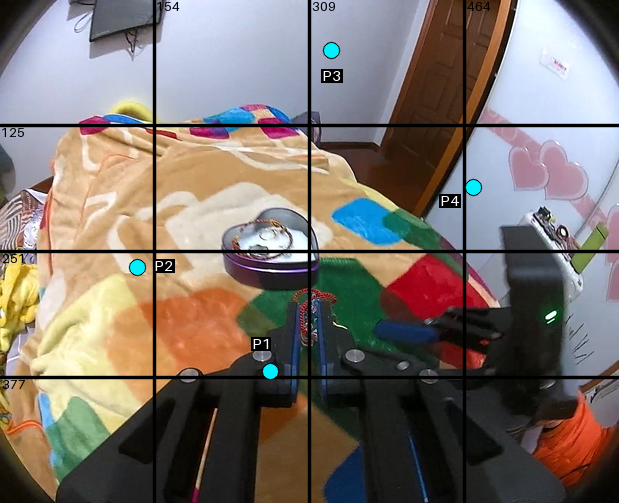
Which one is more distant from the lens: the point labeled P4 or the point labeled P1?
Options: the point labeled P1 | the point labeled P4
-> the point labeled P4
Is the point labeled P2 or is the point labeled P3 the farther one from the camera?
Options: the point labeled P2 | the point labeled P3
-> the point labeled P3
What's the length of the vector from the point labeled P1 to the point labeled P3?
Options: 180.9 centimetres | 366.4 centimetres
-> 180.9 centimetres
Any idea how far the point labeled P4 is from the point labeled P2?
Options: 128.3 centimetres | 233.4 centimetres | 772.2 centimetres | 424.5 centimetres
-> 128.3 centimetres
